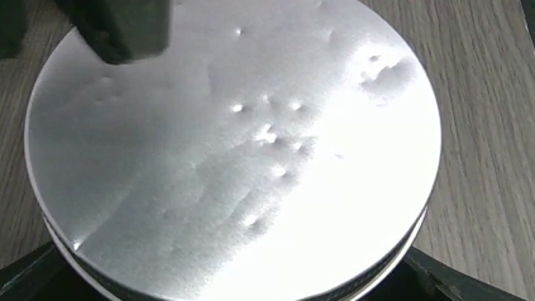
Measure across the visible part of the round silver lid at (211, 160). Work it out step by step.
Real span ≈ 7.9 cm
Edges: (61, 242), (411, 52)
Apparent span = sqrt((411 - 61)^2 + (242 - 52)^2) = 398 px
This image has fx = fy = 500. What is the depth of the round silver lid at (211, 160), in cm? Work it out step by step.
Depth = focal length * real span / apparent span = 500 * 7.9 / 398 = 9.9 cm
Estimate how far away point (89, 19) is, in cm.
7.1
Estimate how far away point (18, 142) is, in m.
0.17
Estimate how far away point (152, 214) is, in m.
0.09
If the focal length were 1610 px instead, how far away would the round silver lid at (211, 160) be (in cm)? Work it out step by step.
Depth = focal length * real span / apparent span = 1610 * 7.9 / 398 = 32.0 cm
